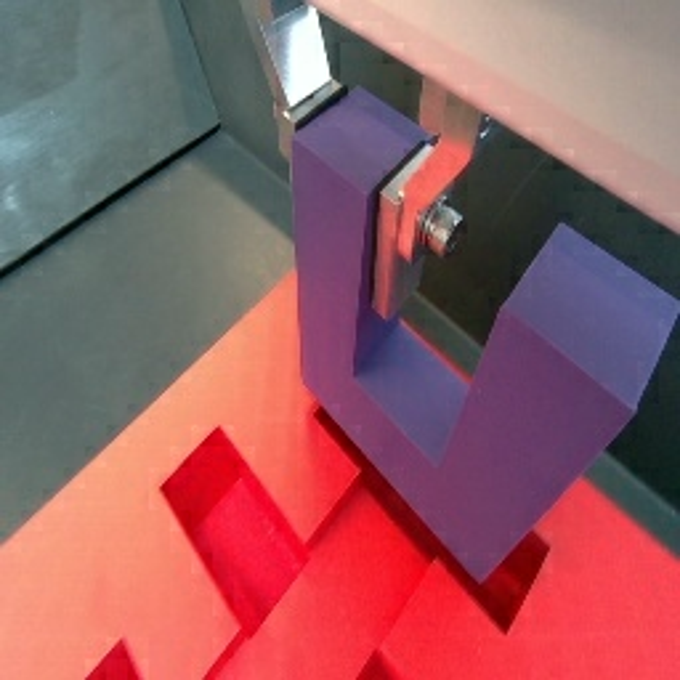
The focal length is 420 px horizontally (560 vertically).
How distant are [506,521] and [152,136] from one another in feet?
1.28

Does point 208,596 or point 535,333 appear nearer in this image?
point 535,333

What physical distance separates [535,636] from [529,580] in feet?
0.07

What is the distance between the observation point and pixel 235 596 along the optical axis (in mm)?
205

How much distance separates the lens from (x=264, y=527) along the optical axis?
0.722ft

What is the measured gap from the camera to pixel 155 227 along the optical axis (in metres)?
0.35

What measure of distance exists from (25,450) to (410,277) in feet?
0.85

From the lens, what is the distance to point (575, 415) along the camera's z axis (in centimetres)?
9.7

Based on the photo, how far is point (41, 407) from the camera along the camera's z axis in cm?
27.3

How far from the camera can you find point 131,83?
0.38 meters

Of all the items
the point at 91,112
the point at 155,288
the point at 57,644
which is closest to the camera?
the point at 57,644

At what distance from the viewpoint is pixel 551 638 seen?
5.92 inches

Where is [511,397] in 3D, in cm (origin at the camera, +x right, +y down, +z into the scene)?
(4.7, 1.1, 10.9)

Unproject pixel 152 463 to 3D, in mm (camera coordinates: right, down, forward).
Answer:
(-84, 43, 192)

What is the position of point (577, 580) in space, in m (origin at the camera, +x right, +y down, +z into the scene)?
(0.095, 0.070, 0.159)

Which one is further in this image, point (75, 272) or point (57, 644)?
point (75, 272)

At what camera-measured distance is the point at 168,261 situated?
33.3 cm

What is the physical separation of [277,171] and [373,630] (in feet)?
0.98

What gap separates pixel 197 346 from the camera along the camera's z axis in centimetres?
29.1

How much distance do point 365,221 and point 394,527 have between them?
10.8 cm

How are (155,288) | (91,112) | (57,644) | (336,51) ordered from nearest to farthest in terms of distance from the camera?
(57,644) → (336,51) → (155,288) → (91,112)

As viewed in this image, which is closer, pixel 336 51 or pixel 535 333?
pixel 535 333

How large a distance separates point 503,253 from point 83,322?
297 mm
